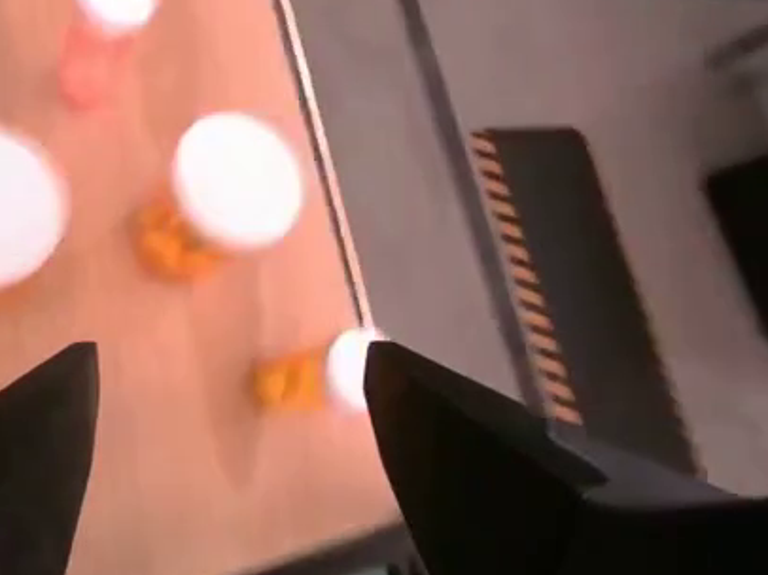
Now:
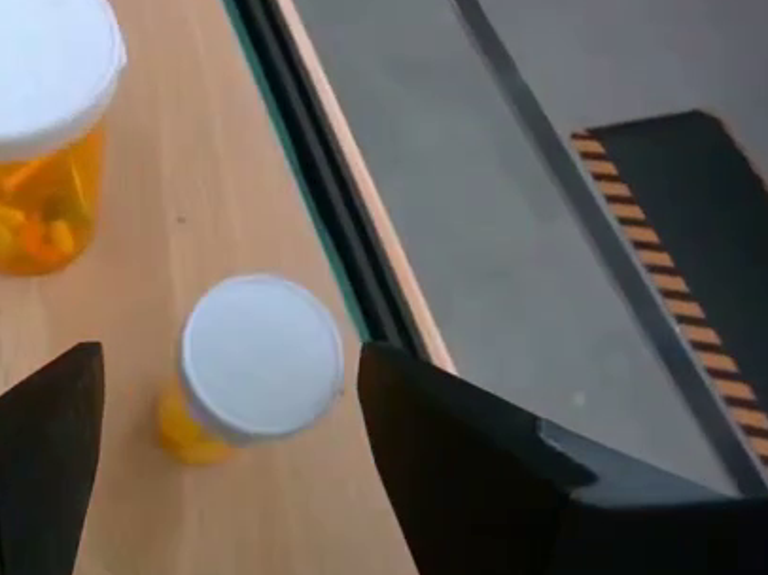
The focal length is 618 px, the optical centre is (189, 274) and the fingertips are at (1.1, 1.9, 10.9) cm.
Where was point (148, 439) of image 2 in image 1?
[248, 395]
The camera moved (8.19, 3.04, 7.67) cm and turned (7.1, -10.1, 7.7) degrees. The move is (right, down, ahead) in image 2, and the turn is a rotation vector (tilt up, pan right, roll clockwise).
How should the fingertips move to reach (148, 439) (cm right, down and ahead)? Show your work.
Same point in image 1: (248, 395)
Lens distortion: small
With the camera's turn undone = (248, 395) rotated by (-7.1, 10.1, -7.7) degrees = (387, 465)
Parallax in x = 387 - 148 = 239 px
Pixels from centre = 387 - 189 = 198 px
Depth = (focal length * move right - pixels from centre * move ahead) / parallax = (618 * 8.19 - 198 * 7.67) / 239 = (5061.42 - 1518.66) / 239 = 3542.76 / 239 = 14.8 cm
Right of the camera = (x - centre x) * depth / focal length = (148 - 189) * 14.8 / 618 = -1.0 cm
Down from the camera = (y - centre y) * depth / focal length = (439 - 274) * 14.8 / 618 = 4.0 cm
Offset = (right, down, depth) - fingertips = (-1.0, 4.0, 14.8) - (1.1, 1.9, 10.9) = (-2.1, 2.1, 3.9) cm
Between the fingers? no
